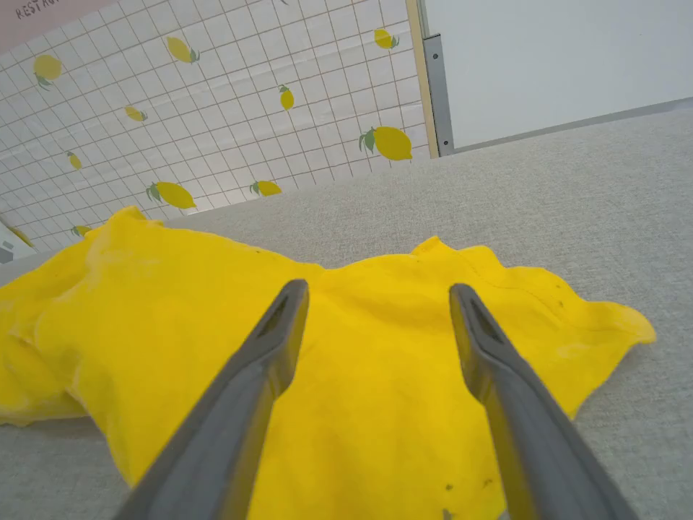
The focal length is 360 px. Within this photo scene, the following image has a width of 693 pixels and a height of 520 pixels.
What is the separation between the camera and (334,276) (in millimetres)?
190

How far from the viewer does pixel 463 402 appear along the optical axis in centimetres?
13.6

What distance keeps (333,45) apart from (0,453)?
75.3 cm

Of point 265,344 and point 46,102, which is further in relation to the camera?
point 46,102

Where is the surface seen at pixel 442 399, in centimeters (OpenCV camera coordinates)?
(3.8, 5.4, 13.7)

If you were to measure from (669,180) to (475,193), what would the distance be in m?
0.121

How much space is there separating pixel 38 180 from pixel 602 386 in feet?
4.155

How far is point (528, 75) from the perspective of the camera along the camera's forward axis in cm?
84.7

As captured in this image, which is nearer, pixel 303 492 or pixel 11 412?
pixel 303 492

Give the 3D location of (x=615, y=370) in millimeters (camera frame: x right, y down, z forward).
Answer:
(105, 43, 132)

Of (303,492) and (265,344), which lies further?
(303,492)

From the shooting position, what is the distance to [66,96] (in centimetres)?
81.5

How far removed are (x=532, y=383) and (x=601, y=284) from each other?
130 millimetres

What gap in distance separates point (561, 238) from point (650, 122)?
0.690ft

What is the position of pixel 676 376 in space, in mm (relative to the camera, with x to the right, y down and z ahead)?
(123, 44, 124)

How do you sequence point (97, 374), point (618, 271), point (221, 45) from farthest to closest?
point (221, 45) > point (618, 271) > point (97, 374)

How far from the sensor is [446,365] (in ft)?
0.492

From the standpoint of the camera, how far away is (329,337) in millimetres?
163

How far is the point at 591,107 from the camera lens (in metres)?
0.877

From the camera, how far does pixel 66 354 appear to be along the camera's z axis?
146 millimetres

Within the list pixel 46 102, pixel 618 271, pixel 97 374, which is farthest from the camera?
pixel 46 102

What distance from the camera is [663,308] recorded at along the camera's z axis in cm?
14.7

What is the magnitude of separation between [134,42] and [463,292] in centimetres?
90.8
